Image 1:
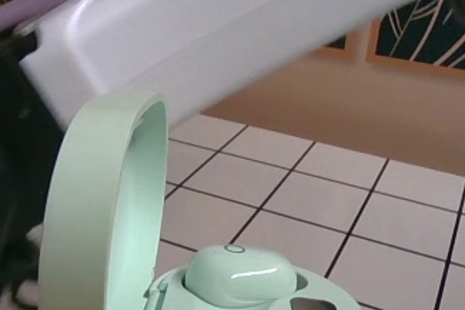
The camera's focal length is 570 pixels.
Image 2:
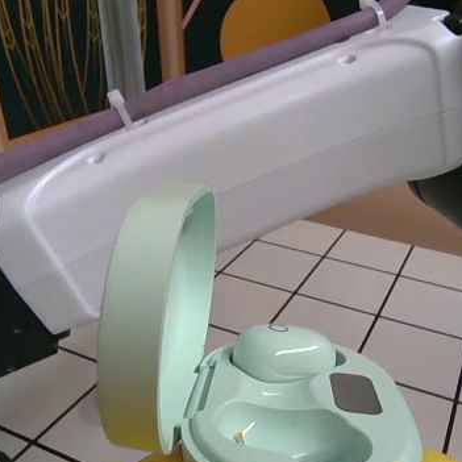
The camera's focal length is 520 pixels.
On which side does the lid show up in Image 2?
left
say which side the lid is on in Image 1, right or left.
left
